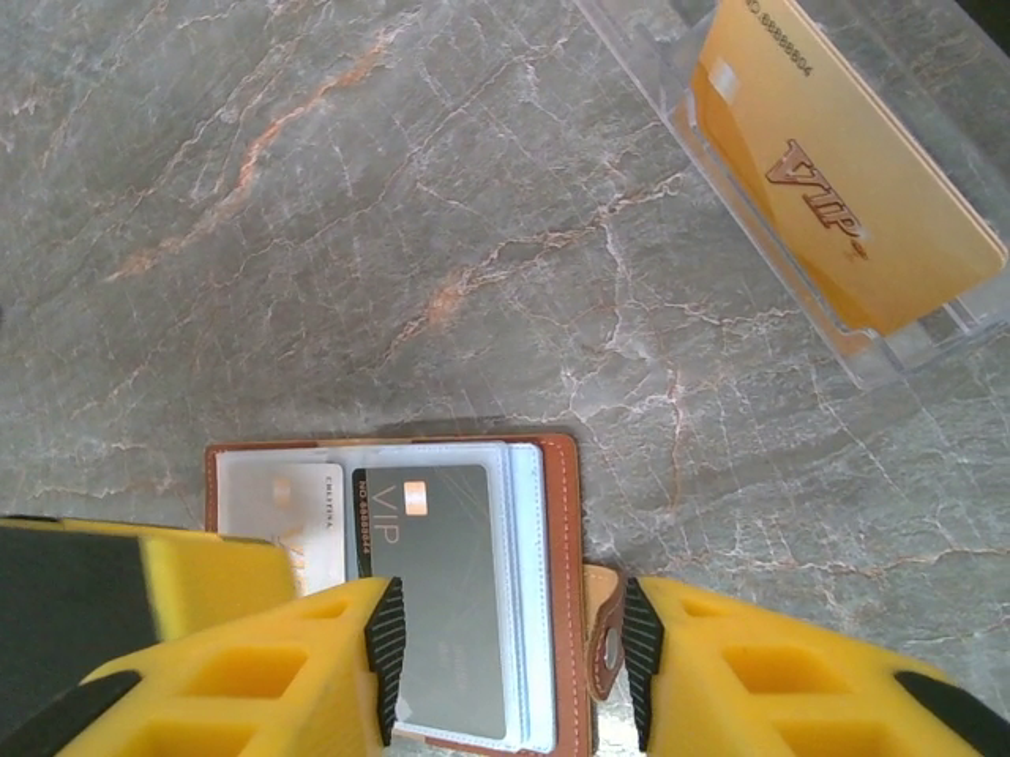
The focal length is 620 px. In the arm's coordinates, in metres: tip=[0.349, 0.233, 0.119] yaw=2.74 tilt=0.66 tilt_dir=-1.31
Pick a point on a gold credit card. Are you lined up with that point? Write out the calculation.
Gold credit card: at (845, 158)
Going straight down, the gripper lands at: (659, 506)
Gap right in the image: about 0.049 m
Gap up in the image: about 0.084 m
Image right, in the arm's axes = (cos(yaw), sin(yaw)) = (cos(2.74), sin(2.74)) = (-0.920, 0.391)
Image up, in the arm's axes = (-sin(yaw), cos(yaw)) = (-0.391, -0.920)
Move = gap right * image right + gap up * image up = 0.049 * (-0.920, 0.391) + 0.084 * (-0.391, -0.920) = (-0.078, -0.058) m
Goal = tip + move = (0.349, 0.233) + (-0.078, -0.058) = (0.271, 0.175) m
Length of the move = sqrt((-0.078)^2 + (-0.058)^2) = 0.097 m
Lined up (within 0.02 m)? 0.097 >= 0.02, so no
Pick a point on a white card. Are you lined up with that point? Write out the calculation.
White card: at (286, 497)
Going straight down, the gripper lands at: (659, 506)
Gap right in the image: about -0.136 m
Gap up in the image: about -0.005 m
Image right, in the arm's axes = (cos(yaw), sin(yaw)) = (cos(2.74), sin(2.74)) = (-0.920, 0.391)
Image up, in the arm's axes = (-sin(yaw), cos(yaw)) = (-0.391, -0.920)
Move = gap right * image right + gap up * image up = -0.136 * (-0.920, 0.391) + (-0.005) * (-0.391, -0.920) = (0.127, -0.049) m
Goal = tip + move = (0.349, 0.233) + (0.127, -0.049) = (0.476, 0.184) m
Length of the move = sqrt(0.127^2 + (-0.049)^2) = 0.136 m
Lined up (within 0.02 m)? 0.136 >= 0.02, so no
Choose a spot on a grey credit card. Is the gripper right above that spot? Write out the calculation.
Grey credit card: at (450, 600)
Going straight down, the gripper lands at: (659, 506)
Gap right in the image: about -0.066 m
Gap up in the image: about -0.034 m
Image right, in the arm's axes = (cos(yaw), sin(yaw)) = (cos(2.74), sin(2.74)) = (-0.920, 0.391)
Image up, in the arm's axes = (-sin(yaw), cos(yaw)) = (-0.391, -0.920)
Move = gap right * image right + gap up * image up = -0.066 * (-0.920, 0.391) + (-0.034) * (-0.391, -0.920) = (0.074, 0.005) m
Goal = tip + move = (0.349, 0.233) + (0.074, 0.005) = (0.423, 0.238) m
Length of the move = sqrt(0.074^2 + 0.005^2) = 0.074 m
Lined up (within 0.02 m)? 0.074 >= 0.02, so no
